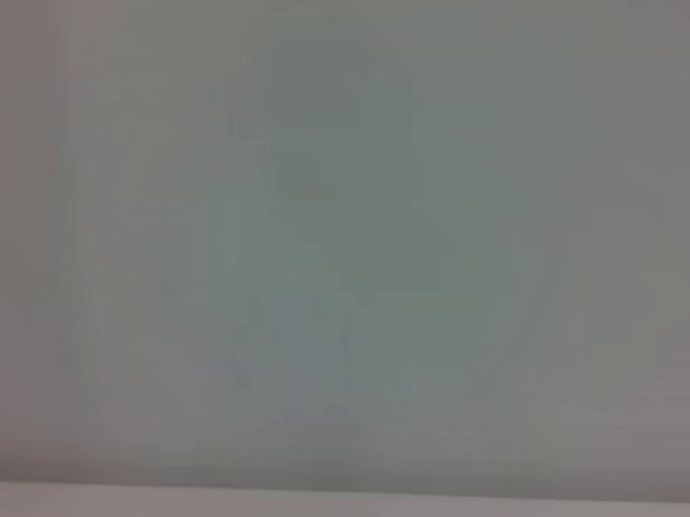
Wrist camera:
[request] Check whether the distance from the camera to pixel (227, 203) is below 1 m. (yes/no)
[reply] Yes
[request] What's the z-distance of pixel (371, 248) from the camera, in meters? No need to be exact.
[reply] 0.42
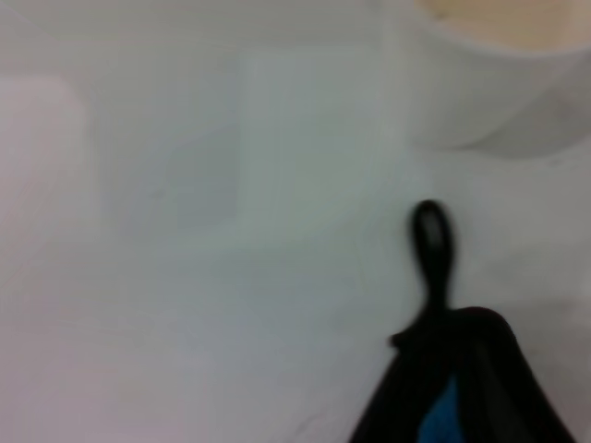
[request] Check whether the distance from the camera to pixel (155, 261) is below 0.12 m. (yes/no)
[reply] No
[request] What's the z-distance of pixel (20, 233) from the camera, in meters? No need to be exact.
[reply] 0.20
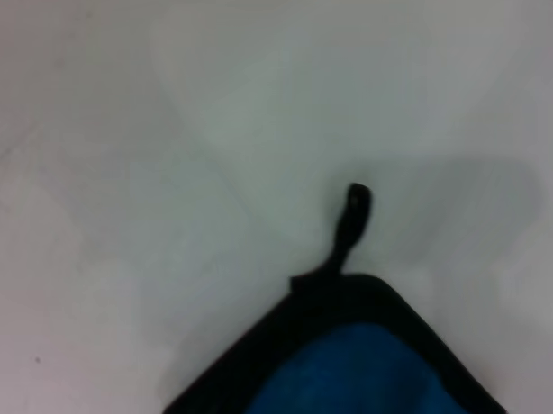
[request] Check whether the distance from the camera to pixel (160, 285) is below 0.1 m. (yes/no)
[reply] No
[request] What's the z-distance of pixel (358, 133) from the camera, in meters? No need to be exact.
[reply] 0.25
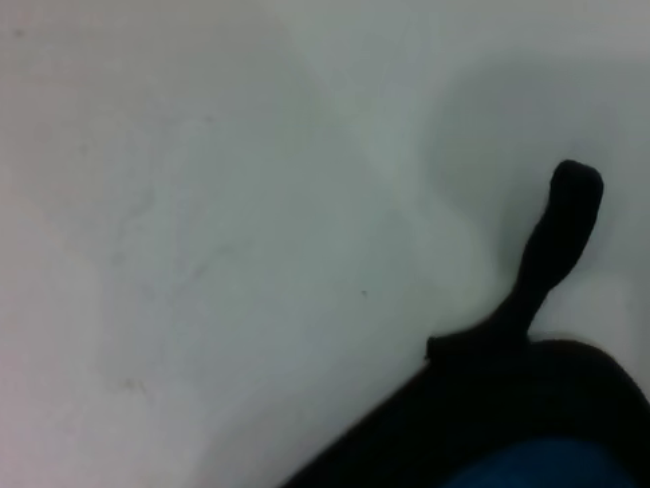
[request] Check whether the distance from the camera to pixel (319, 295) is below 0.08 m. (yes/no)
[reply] No
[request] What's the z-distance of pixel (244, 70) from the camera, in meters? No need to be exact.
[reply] 0.18
